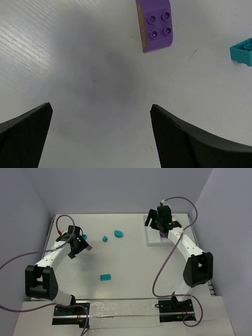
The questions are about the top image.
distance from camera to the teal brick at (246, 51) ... 220 millimeters.
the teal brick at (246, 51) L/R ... Right.
